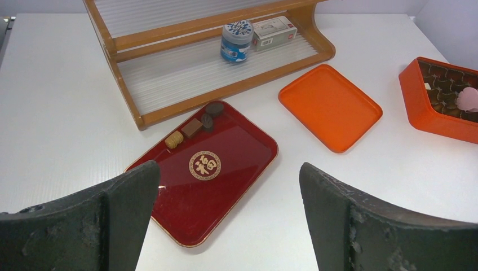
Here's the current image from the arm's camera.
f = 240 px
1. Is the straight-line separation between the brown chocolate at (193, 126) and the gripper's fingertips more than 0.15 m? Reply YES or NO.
YES.
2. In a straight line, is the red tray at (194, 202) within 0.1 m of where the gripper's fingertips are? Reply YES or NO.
NO.
